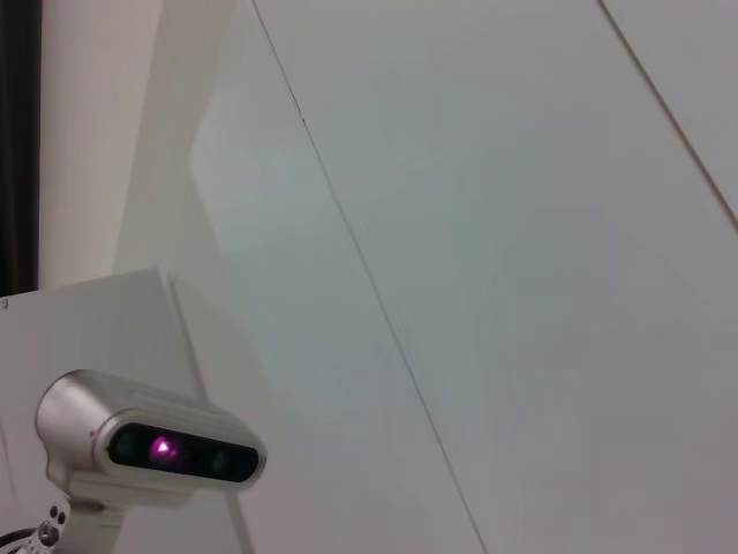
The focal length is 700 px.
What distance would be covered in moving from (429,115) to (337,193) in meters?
0.19

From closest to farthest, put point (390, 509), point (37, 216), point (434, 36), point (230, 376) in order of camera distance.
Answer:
point (434, 36) → point (390, 509) → point (230, 376) → point (37, 216)

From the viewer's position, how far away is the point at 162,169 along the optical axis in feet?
4.42

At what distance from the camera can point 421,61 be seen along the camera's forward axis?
0.60 meters

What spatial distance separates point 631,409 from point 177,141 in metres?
0.99

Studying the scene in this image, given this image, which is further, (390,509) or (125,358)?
(125,358)

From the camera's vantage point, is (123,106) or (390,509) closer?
(390,509)

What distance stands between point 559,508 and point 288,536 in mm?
615

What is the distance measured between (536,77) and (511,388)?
240 mm

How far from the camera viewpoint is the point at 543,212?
1.665 ft

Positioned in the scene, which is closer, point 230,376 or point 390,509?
point 390,509

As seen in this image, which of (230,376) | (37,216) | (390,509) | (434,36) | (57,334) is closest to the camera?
(434,36)

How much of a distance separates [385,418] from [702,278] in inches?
15.92

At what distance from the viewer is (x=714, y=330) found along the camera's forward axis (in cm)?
41.3

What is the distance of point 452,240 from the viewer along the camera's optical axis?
601mm

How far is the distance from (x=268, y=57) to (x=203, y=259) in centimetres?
45.7

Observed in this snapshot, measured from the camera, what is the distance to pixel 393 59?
2.079ft

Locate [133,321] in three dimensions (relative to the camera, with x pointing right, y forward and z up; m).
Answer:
(-0.510, 1.469, -0.087)

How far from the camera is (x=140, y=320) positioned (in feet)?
4.83

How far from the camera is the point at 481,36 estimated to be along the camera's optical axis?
0.54 meters

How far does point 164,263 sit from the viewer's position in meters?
1.45

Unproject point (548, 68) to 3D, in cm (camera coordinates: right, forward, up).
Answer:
(11.8, 48.6, 14.6)

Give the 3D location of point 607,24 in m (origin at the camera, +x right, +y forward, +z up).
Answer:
(0.144, 0.443, 0.160)
